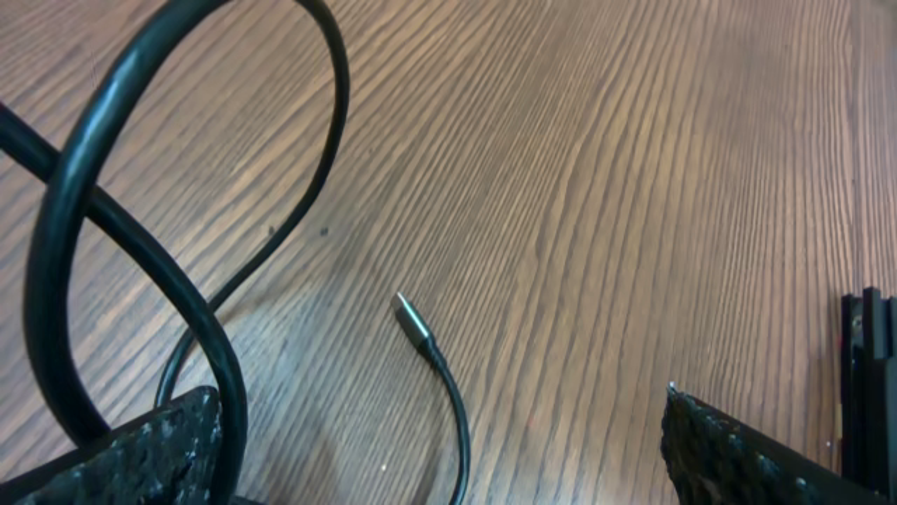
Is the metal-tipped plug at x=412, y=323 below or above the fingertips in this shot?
In the shot, the metal-tipped plug at x=412, y=323 is above the fingertips.
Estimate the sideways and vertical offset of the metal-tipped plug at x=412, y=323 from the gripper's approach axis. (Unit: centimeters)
The gripper should go 1.8 cm left and 6.0 cm down.
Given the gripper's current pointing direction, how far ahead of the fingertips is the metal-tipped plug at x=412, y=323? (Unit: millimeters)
That'd be 119 mm.
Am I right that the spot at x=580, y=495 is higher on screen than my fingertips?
No.
